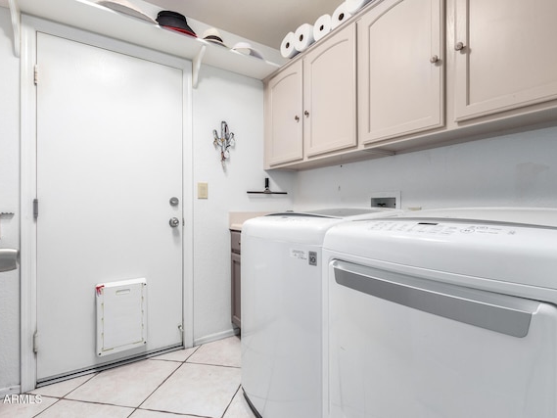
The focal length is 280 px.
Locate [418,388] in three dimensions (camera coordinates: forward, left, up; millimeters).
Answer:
(617, -315, -402)

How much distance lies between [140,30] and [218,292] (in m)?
1.77

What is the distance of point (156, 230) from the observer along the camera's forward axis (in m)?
1.87

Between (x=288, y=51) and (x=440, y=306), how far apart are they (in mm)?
1927

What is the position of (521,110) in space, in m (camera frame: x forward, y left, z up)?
(0.97, -0.86, 0.35)

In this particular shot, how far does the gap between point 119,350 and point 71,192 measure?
3.23 ft

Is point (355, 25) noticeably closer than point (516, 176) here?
No

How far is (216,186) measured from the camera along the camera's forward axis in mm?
2103

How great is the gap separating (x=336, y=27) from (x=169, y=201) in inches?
59.0

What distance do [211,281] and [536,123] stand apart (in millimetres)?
2029

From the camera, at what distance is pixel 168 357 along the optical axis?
6.01ft

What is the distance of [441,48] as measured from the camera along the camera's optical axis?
114 centimetres

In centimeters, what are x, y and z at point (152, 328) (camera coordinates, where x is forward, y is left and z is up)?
(185, 82, -78)

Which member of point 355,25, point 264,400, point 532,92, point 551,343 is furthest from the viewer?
point 355,25

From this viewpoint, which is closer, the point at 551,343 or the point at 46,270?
the point at 551,343

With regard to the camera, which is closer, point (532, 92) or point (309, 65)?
point (532, 92)

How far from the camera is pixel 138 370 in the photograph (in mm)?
1688

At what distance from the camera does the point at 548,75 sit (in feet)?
2.92

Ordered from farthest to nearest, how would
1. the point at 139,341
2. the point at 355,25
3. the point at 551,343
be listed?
the point at 139,341, the point at 355,25, the point at 551,343

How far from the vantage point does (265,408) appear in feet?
3.90

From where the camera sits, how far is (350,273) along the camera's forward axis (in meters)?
0.78

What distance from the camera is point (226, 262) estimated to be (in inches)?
84.3

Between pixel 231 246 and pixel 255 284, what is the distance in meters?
0.95
